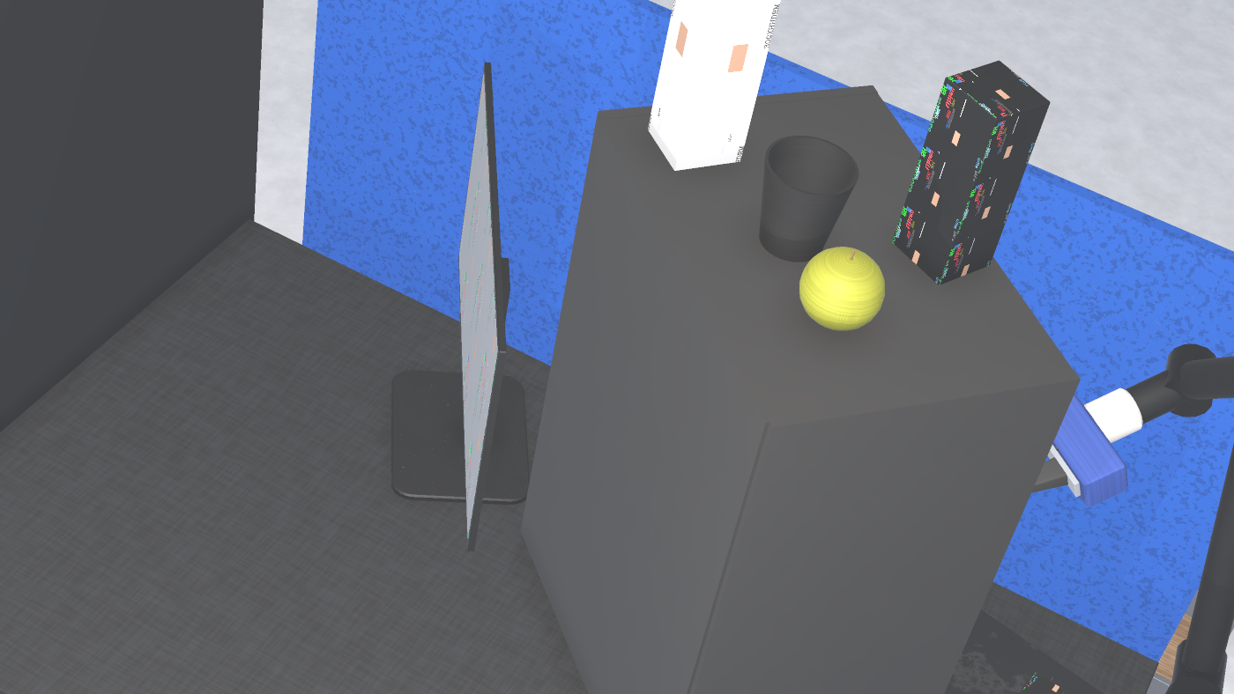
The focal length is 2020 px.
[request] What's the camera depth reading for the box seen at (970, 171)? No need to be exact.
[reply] 1.8 m.
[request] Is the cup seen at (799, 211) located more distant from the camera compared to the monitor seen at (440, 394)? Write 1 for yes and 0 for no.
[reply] 0
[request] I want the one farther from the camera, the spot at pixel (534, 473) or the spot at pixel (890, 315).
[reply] The spot at pixel (534, 473).
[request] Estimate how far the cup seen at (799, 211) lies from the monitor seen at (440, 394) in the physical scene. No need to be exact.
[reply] 0.8 m.
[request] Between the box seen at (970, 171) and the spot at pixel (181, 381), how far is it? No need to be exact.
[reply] 1.1 m.
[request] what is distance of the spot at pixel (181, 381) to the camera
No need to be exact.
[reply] 2.5 m.
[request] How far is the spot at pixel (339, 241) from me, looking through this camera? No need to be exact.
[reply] 3.0 m.
